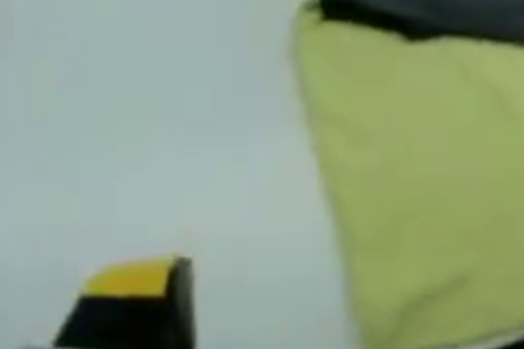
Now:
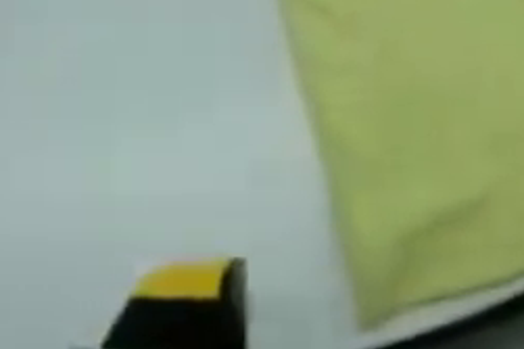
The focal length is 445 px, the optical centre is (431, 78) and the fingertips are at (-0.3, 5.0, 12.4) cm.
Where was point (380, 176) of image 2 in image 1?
[384, 259]
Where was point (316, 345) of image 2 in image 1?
out of view
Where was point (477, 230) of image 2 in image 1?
[461, 302]
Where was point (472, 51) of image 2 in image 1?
[462, 158]
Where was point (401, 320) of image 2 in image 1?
out of view
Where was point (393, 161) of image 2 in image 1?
[395, 247]
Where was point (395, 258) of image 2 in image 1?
[394, 318]
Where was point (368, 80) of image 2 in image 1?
[376, 183]
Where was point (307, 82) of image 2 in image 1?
[330, 187]
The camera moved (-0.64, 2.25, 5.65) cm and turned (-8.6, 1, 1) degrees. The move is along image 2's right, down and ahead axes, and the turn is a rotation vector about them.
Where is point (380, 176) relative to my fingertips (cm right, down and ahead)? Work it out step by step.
Match in image 1: (384, 259)
Lens distortion: too large to triangulate
Depth by eye ≈ 17.7 cm
Right of the camera = (x − centre x) × depth ÷ focal length = (380 − 431) × 17.7 ÷ 445 = -2.0 cm
Down from the camera = (y − centre y) × depth ÷ focal length = (176 − 78) × 17.7 ÷ 445 = 3.9 cm
Offset = (right, down, depth) − fingertips = (-2.0, 3.9, 17.7) − (-0.3, 5.0, 12.4) = (-1.7, -1.1, 5.3) cm
If I closed now, would that point be between the fingertips? no
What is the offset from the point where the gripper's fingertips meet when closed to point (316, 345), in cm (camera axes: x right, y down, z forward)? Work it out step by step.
Match in image 1: out of view, so can't triangulate
Depth by eye ≈ 13.2 cm
Right of the camera ≈ -4.1 cm
Down from the camera ≈ 9.4 cm
Offset = (right, down, depth) − fingertips = (-4.1, 9.4, 13.2) − (-0.3, 5.0, 12.4) = (-3.8, 4.4, 0.8) cm
If I closed now, would that point be between the fingertips? no
